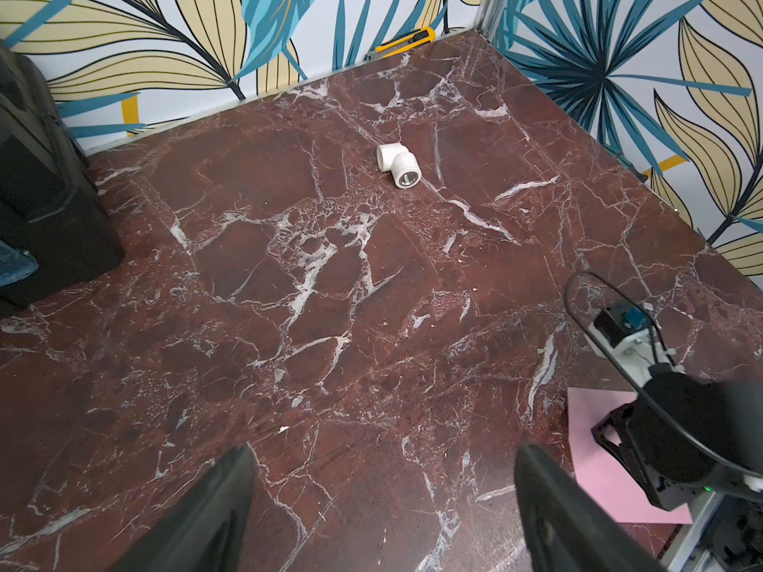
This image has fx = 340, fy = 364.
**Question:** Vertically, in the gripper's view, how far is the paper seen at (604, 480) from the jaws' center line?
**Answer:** 25.9 cm down.

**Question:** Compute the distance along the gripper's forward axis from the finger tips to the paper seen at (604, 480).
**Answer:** About 15.9 cm.

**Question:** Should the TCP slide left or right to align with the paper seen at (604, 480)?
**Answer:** Right.

